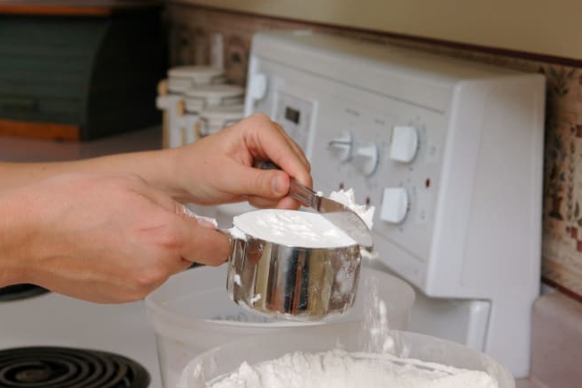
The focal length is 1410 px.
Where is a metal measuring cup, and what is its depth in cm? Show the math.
Pixel: (296, 269)
Endpoints: (226, 289), (371, 248)
Size in the image = √((371 − 226)² + (289 − 248)²) = 151 px
Actual size ≈ 9.0 cm
Distance = focal length × actual size ÷ size in the image = 1410 × 9.0 ÷ 151 = 84.0 cm
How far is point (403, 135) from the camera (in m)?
1.055
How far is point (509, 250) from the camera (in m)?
1.036
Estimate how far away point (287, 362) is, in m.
0.886
